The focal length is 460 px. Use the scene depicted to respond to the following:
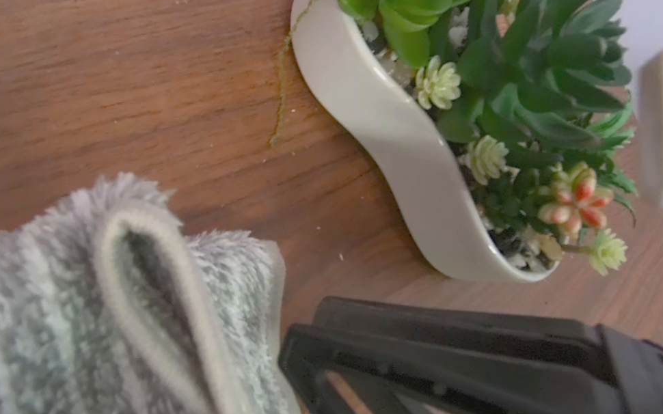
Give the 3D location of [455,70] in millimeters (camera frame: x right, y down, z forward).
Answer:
(42, -46, 174)

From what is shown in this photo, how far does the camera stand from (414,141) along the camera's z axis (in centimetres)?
19.8

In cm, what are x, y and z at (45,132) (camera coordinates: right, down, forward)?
(-10.0, -2.4, 14.4)

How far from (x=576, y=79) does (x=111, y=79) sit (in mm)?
162

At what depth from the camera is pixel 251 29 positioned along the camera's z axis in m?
0.205

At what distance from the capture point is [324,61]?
0.192 meters

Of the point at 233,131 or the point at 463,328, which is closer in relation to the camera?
the point at 463,328

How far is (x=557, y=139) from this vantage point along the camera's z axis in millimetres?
175

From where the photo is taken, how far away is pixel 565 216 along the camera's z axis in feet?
0.592

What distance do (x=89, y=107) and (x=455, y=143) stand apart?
0.142 metres

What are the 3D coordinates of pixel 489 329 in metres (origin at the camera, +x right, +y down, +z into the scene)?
(0.043, 0.033, 0.145)

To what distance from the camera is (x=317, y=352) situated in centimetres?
14.9

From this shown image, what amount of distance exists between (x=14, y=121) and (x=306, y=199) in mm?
122

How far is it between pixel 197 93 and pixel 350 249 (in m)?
0.097

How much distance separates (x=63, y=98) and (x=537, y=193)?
17.6 centimetres

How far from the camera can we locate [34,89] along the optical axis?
14.4 centimetres

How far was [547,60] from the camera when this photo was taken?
0.167m

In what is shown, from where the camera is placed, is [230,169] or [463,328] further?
[230,169]

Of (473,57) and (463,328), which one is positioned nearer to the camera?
(463,328)

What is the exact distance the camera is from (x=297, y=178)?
20.9 centimetres

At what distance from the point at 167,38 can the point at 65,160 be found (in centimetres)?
6.5
